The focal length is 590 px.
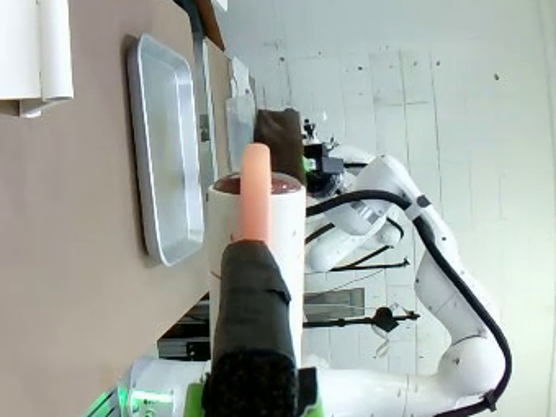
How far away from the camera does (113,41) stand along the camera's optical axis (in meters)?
0.79

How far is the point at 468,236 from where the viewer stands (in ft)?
12.14

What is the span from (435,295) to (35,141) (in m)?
0.77

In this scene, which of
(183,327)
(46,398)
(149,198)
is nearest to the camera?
(46,398)

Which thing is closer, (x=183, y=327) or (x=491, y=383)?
(x=491, y=383)

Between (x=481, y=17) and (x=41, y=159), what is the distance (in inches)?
140.22

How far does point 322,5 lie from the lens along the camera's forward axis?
3.68 meters

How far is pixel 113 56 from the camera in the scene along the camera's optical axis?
789mm

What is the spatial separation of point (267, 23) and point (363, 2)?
64.0 cm

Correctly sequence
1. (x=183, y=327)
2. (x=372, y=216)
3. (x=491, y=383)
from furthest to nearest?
(x=183, y=327)
(x=372, y=216)
(x=491, y=383)

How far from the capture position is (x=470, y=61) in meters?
3.60

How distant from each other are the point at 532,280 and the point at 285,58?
84.93 inches

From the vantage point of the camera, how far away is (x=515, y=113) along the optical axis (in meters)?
3.58

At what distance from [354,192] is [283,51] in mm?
2768

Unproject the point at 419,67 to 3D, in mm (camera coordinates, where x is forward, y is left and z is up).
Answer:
(3646, -909, 888)

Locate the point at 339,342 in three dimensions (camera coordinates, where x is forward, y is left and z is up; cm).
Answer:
(372.0, -40.1, -84.9)

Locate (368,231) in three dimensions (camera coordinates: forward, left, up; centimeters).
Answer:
(119.3, -18.4, -4.5)

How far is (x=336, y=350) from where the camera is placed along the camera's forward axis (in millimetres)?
3727

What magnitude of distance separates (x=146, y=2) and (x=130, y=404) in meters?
0.73

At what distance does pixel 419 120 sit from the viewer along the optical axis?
12.064 feet

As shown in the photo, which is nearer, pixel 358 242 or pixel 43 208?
pixel 43 208

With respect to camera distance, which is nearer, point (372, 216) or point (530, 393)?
point (372, 216)

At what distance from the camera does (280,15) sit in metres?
3.73
